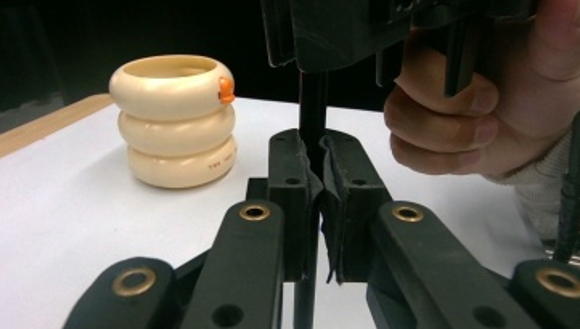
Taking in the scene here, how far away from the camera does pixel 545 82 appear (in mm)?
150

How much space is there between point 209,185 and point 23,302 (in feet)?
0.523

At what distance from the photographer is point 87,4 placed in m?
1.047

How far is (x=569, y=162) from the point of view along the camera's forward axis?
0.184 metres

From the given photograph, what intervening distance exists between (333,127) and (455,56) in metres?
0.324

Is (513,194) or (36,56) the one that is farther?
(36,56)

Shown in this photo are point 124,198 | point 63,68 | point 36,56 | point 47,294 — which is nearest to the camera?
point 47,294

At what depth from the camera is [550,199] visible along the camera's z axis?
0.219 meters

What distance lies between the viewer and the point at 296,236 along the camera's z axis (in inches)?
3.36

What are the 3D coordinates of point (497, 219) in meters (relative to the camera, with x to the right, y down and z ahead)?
(0.173, 0.046, 0.290)

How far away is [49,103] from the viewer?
2143 millimetres

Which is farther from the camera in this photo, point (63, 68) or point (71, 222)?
point (63, 68)

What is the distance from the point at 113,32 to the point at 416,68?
110.9cm

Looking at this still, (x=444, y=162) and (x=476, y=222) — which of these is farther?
(x=476, y=222)

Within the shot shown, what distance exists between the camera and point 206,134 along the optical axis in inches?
11.49

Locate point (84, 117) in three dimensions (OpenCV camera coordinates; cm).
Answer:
(-28.8, -6.5, 48.6)

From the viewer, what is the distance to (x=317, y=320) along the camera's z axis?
0.203m

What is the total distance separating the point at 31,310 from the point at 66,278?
1.02 inches

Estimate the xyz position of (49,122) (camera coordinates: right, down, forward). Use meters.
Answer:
(-0.330, -0.057, 0.474)

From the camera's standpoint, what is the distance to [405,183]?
33.6 cm

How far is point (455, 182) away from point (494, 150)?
16.8 centimetres

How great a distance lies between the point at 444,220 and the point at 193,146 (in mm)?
216

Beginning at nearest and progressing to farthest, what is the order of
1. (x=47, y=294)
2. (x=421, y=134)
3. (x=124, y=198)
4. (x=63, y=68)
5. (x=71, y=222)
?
(x=421, y=134) < (x=47, y=294) < (x=71, y=222) < (x=124, y=198) < (x=63, y=68)
